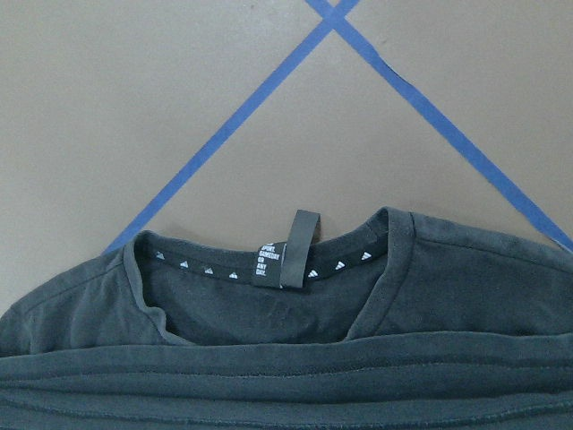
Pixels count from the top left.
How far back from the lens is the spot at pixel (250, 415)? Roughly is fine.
~0.29 m
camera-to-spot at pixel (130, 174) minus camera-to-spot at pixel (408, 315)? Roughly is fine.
~0.05 m
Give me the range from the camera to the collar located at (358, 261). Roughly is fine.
~0.28 m
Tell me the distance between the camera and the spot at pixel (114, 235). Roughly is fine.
~0.33 m
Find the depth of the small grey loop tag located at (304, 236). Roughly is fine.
~0.29 m
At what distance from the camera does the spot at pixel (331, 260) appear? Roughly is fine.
~0.28 m
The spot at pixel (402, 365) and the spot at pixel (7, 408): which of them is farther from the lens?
The spot at pixel (7, 408)
